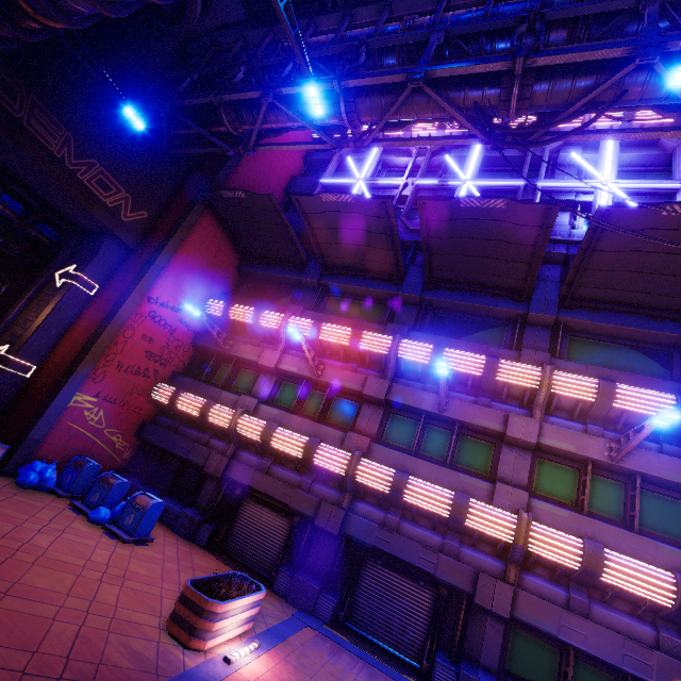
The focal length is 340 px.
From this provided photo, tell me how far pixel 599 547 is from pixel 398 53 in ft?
51.8

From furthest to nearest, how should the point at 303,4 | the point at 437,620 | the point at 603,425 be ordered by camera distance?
the point at 303,4 → the point at 603,425 → the point at 437,620

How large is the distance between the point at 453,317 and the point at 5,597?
14458 millimetres

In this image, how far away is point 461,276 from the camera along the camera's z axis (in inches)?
535

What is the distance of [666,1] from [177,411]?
19711 mm

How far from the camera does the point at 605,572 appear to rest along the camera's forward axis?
333 inches

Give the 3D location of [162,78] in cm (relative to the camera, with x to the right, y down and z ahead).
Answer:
(-784, -1154, 1498)

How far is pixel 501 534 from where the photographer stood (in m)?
9.41

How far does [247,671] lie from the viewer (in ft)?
21.0

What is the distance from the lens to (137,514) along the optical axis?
10289 millimetres

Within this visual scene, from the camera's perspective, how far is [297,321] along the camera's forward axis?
14.9 metres

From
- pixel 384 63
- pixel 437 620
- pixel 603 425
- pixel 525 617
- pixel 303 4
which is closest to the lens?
pixel 525 617

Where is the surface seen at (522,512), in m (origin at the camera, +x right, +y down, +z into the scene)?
(5.05, 4.76, 9.43)

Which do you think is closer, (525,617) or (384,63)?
(525,617)

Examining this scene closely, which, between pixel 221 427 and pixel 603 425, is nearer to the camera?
pixel 603 425

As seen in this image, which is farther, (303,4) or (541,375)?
(303,4)

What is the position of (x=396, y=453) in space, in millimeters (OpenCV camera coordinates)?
(1911, 3877, 11648)

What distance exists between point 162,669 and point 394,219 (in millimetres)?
12882

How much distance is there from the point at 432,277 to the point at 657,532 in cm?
1054

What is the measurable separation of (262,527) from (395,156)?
19497mm

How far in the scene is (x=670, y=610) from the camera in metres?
8.00

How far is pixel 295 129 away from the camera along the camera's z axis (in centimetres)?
1338

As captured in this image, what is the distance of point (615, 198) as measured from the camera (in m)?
14.1
